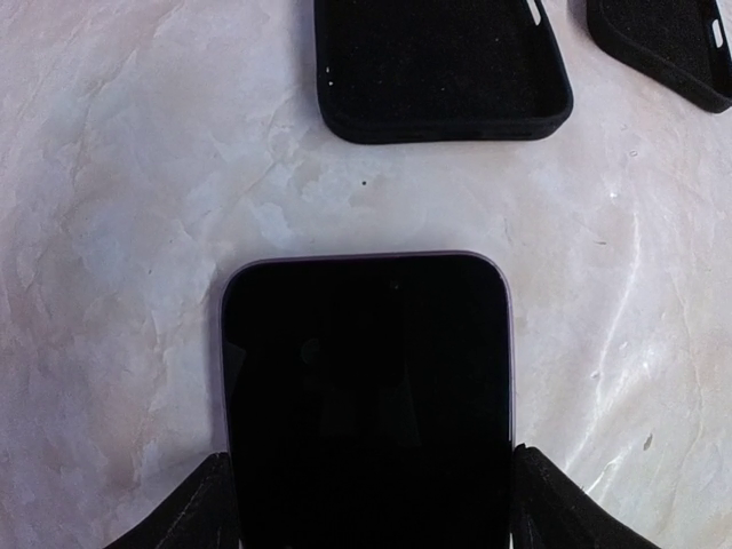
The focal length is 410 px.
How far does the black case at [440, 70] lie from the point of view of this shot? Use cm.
~11.0 centimetres
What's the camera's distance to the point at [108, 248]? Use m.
~0.104 metres
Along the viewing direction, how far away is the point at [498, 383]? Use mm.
~93 millimetres
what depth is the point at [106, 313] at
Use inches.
~4.0 inches
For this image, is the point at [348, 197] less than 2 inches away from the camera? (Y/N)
N
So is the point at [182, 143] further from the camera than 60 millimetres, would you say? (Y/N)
Y
